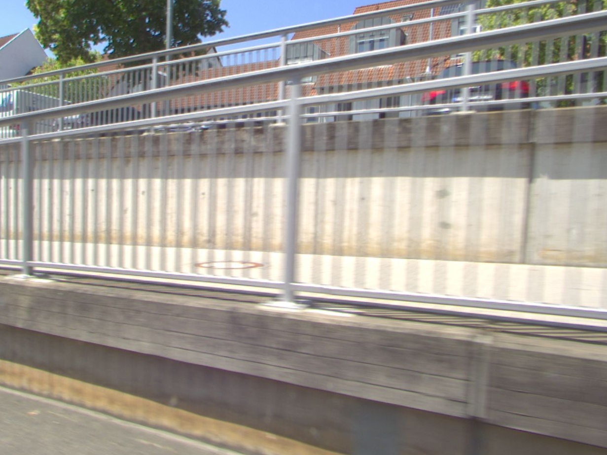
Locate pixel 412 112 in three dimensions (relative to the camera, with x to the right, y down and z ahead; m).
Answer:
(1.29, -1.34, 6.04)

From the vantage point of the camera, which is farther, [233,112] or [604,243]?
[604,243]

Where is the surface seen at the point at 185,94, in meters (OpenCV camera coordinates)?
(-0.74, -0.80, 2.94)

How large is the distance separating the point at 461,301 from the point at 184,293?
1.83 meters

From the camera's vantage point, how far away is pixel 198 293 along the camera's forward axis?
330 cm

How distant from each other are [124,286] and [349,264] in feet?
9.26

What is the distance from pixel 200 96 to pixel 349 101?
1024 mm

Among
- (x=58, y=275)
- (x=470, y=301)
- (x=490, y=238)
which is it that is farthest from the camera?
(x=490, y=238)

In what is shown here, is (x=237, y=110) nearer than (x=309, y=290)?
Yes

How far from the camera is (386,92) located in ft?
8.04

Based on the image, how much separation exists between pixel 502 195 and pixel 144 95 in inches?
162

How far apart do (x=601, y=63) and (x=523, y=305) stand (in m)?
1.44

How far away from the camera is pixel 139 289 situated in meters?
3.47

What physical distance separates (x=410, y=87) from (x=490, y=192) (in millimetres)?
3602

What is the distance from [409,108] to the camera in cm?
598

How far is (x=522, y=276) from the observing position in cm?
468

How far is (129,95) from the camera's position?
3.07m

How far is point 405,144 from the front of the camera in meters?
5.93

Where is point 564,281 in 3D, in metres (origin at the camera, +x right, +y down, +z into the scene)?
(2.20, 0.45, 4.44)

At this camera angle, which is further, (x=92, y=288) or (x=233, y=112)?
(x=92, y=288)

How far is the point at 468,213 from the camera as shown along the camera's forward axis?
18.8ft

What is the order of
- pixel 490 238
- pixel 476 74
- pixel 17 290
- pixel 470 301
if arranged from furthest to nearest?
pixel 490 238 > pixel 17 290 > pixel 470 301 > pixel 476 74

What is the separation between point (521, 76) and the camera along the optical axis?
2.22 m
